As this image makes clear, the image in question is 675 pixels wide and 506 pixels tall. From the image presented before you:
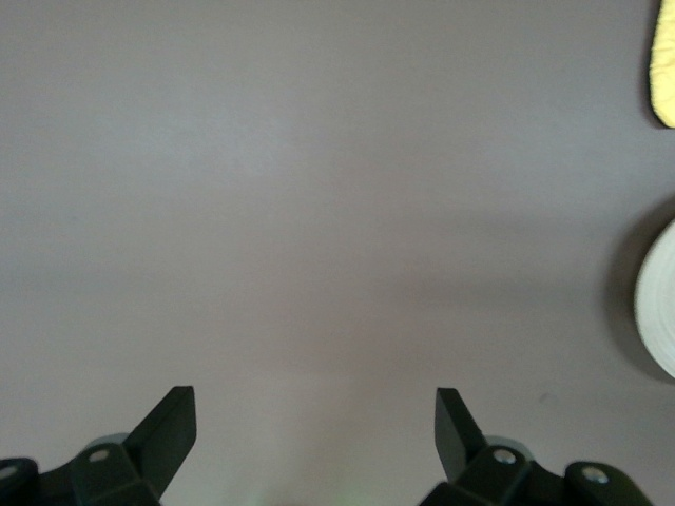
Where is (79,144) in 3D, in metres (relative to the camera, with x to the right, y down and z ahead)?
(-0.371, -0.160, 0.576)

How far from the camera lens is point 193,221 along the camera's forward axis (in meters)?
0.591

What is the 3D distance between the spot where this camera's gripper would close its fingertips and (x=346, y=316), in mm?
447

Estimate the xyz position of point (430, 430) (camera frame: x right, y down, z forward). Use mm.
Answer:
(142, 273, 643)

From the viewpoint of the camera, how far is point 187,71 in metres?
0.550

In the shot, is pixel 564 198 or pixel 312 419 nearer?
pixel 564 198

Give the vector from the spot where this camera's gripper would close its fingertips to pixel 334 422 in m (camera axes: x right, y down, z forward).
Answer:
(0.001, 0.199, 0.482)

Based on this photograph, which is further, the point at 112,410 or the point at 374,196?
the point at 112,410

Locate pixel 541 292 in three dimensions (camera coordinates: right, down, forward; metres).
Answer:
(0.292, 0.051, 0.592)

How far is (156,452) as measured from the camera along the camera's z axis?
0.395 feet

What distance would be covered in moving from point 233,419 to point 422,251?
39.9cm

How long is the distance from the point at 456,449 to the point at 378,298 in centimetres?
48.1

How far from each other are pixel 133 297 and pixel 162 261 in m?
0.076

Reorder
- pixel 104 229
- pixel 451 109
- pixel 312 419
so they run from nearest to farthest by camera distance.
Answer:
pixel 451 109
pixel 104 229
pixel 312 419

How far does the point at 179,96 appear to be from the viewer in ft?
1.827

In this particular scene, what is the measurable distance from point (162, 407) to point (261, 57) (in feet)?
1.709

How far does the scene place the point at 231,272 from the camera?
0.604 metres

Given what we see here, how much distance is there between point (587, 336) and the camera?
603 mm

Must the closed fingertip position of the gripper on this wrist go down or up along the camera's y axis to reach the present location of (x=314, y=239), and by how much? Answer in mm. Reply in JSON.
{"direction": "up", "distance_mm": 88}

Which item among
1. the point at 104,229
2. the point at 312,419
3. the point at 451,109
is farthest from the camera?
the point at 312,419

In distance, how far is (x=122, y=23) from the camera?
54.2cm

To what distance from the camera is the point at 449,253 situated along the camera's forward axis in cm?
58.6

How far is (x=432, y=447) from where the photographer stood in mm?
649

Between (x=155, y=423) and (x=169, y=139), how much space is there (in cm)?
53.0

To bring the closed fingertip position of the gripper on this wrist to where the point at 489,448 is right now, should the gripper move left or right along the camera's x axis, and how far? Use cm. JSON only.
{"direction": "right", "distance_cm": 5.1}

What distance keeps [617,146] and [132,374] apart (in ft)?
2.584
